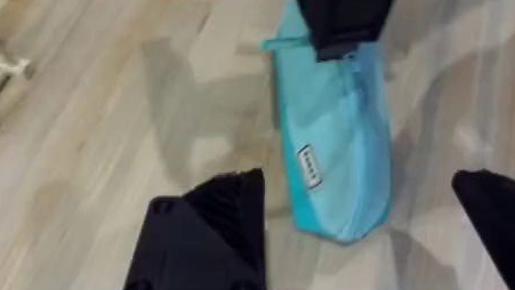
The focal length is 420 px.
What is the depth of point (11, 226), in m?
0.357
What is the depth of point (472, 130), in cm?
37.5
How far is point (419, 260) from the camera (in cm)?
32.9
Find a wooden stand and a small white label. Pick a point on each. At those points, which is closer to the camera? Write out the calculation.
Wooden stand: pixel (9, 70), depth ≈ 41.1 cm
Small white label: pixel (306, 156), depth ≈ 32.5 cm
Compare the depths: 32.5 < 41.1
Answer: small white label
